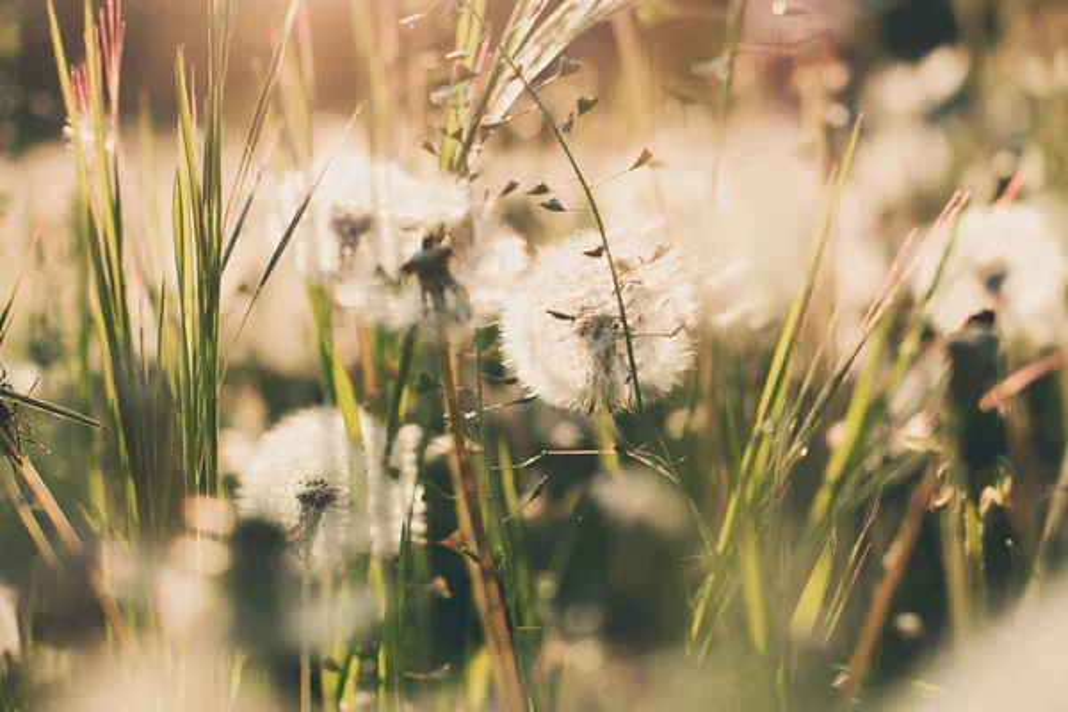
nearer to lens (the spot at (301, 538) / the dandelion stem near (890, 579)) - The dandelion stem near (890, 579)
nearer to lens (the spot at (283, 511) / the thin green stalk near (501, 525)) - The thin green stalk near (501, 525)
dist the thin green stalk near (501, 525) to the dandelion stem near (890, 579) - 9.0 cm
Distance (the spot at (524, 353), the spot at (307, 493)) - 7.2 cm
